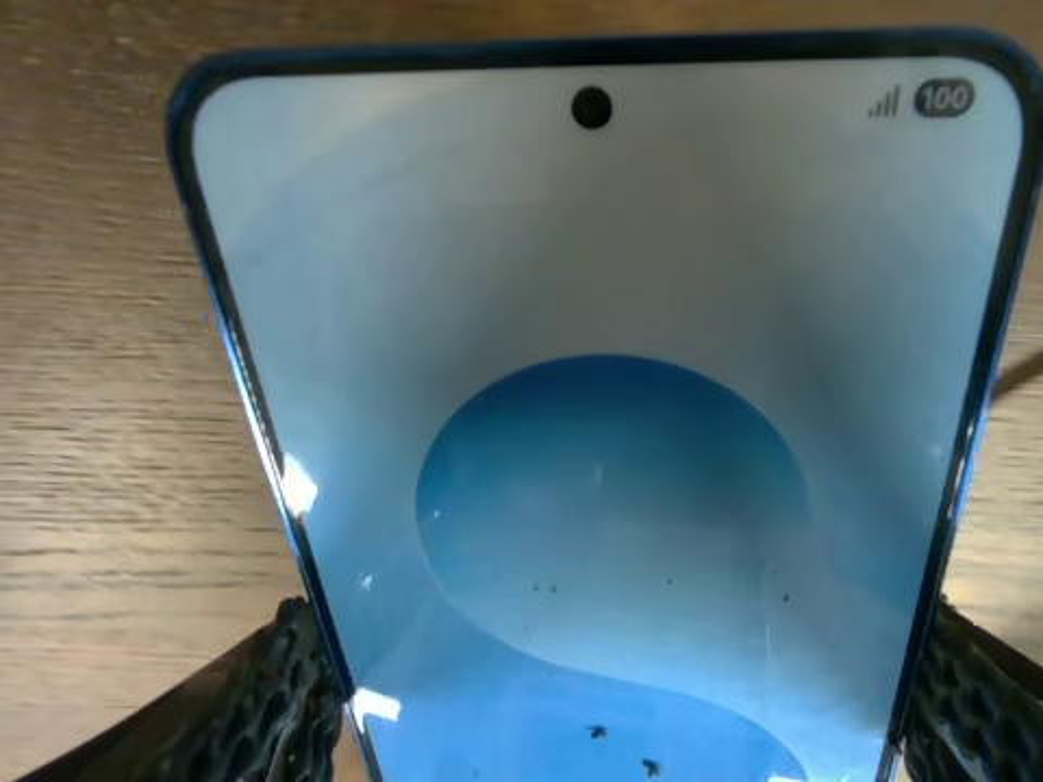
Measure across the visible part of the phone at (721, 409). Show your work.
Actual size ~ 7.6 cm
Endpoints: (250, 420), (985, 403)
Size in pixels = sqrt((985 - 250)**2 + (420 - 403)**2) = 735 px
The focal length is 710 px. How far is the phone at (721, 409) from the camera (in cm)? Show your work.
Distance = focal length * actual size / size in pixels = 710 * 7.6 / 735 = 7.3 cm
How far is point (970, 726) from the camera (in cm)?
7.6
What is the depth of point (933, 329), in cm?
6.6
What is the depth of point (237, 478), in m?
0.159
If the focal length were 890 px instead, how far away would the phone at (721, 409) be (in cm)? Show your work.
Distance = focal length * actual size / size in pixels = 890 * 7.6 / 735 = 9.2 cm
